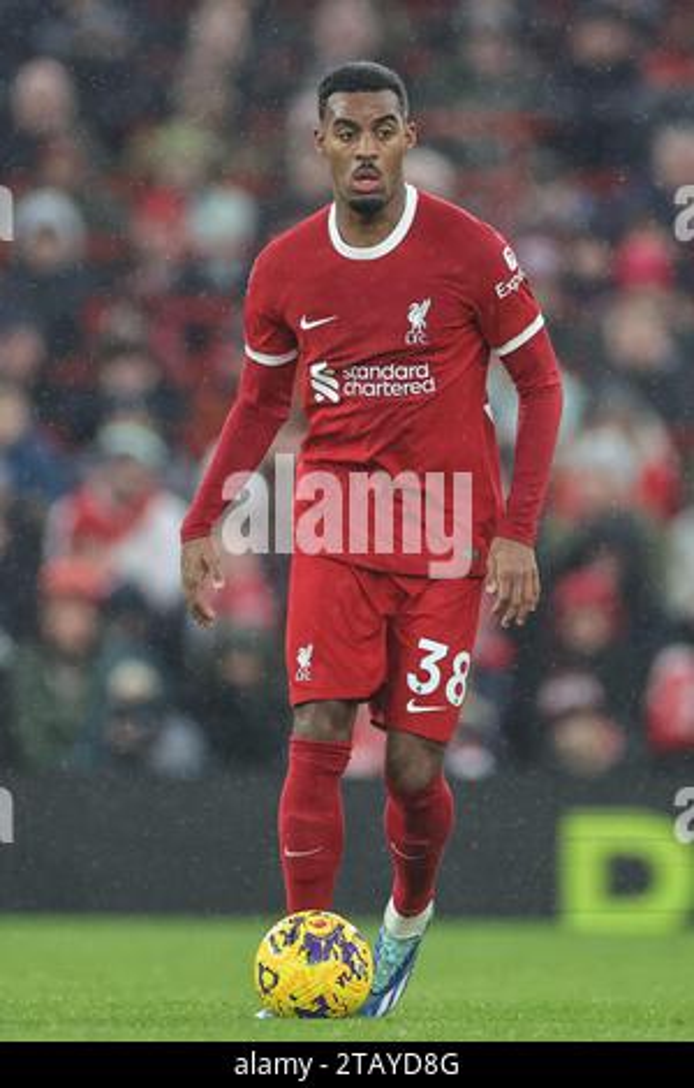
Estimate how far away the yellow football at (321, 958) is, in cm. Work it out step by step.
Edge pixels: (253, 966), (373, 966)
Physical size ≈ 28.6 cm
Size in the image = 373 - 253 = 120 px
Focal length ≈ 2930 px
Depth = focal length · physical size / size in the image = 2930 · 28.6 / 120 = 698.3 cm
